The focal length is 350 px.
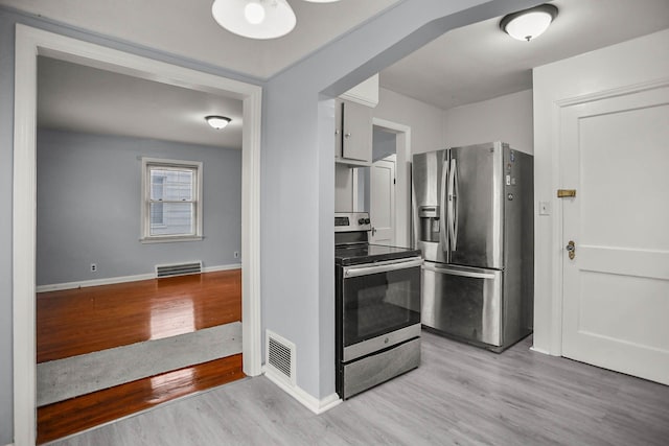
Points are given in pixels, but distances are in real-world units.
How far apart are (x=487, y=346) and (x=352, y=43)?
8.97 feet

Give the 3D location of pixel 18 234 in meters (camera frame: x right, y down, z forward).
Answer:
(-1.61, 0.06, 1.76)

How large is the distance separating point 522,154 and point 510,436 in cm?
245

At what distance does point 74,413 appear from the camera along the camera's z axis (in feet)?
7.21

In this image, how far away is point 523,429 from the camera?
1970mm

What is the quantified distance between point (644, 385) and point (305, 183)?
2.81m

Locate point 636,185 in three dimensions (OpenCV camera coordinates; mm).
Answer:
(2304, -287, 2643)

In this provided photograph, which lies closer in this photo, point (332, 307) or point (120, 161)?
point (332, 307)

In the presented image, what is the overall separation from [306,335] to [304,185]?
983mm

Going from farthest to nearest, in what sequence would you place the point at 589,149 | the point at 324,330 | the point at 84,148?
the point at 84,148
the point at 589,149
the point at 324,330

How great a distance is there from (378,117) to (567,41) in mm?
1664

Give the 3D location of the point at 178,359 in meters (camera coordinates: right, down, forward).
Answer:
(-1.35, 1.18, 2.99)

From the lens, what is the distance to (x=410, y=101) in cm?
395

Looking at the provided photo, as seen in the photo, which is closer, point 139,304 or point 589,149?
point 589,149

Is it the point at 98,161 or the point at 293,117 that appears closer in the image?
the point at 293,117

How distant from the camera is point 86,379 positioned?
264 centimetres

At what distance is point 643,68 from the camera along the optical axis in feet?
8.51

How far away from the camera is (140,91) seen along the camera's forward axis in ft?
12.7

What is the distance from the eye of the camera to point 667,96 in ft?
8.21

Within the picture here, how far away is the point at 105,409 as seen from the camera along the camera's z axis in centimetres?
223

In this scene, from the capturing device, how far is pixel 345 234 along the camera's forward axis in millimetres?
2930

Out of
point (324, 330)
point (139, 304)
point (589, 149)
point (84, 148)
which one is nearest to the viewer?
point (324, 330)

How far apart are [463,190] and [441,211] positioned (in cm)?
29
